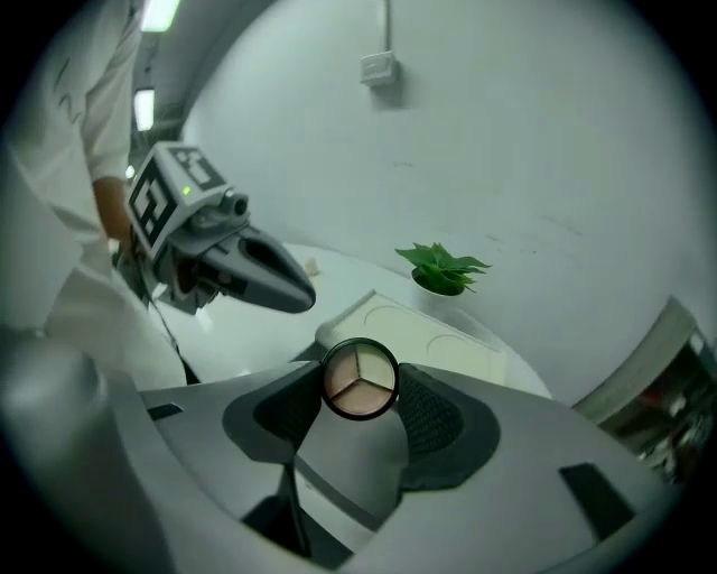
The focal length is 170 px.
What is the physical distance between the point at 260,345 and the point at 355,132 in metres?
0.58

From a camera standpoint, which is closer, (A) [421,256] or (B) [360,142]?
(A) [421,256]

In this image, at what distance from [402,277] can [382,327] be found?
29.4cm

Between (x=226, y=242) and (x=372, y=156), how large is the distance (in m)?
0.45

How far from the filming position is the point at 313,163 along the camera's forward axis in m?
0.51

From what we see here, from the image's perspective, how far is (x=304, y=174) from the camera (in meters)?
0.55

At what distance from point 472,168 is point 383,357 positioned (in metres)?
0.44

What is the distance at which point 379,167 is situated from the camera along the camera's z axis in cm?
41.3

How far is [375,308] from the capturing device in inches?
10.56

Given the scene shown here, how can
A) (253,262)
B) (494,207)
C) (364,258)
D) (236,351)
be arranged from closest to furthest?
(253,262) < (236,351) < (494,207) < (364,258)

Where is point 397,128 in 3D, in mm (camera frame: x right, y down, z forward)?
(94, -396, 338)

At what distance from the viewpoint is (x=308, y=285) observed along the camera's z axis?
16.4cm

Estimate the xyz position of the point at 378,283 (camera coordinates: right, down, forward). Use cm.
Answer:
(4.9, -0.2, 46.7)

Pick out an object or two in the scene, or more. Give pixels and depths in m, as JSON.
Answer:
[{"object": "round three-shade compact", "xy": [360, 377], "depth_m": 0.095}]

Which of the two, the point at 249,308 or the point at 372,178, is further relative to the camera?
the point at 372,178

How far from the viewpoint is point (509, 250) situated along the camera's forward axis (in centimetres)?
32.7

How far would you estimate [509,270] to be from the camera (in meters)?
0.34

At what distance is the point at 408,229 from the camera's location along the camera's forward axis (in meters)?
0.45
